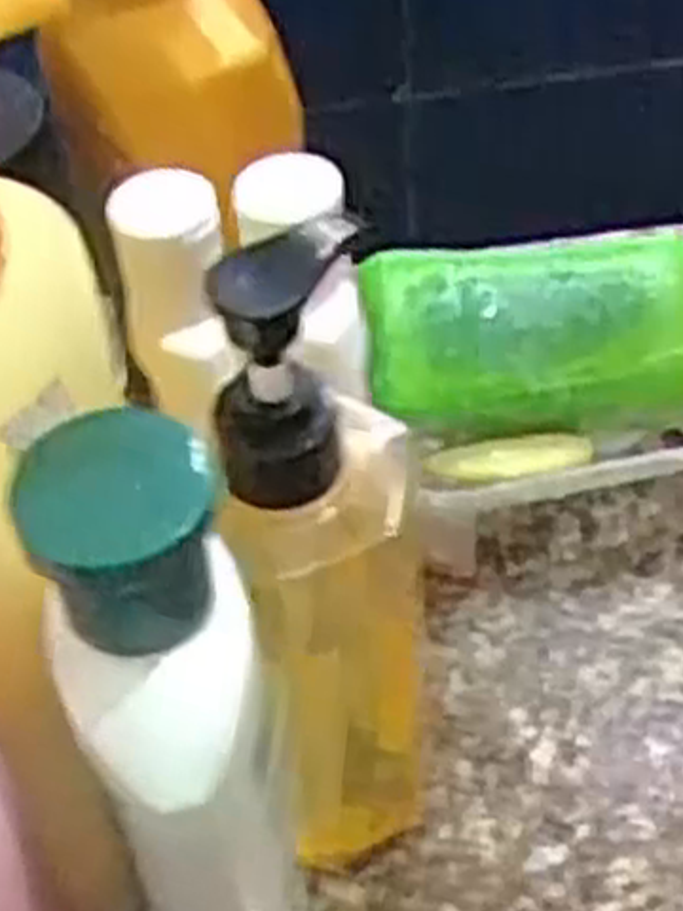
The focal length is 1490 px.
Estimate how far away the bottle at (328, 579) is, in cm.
39.3
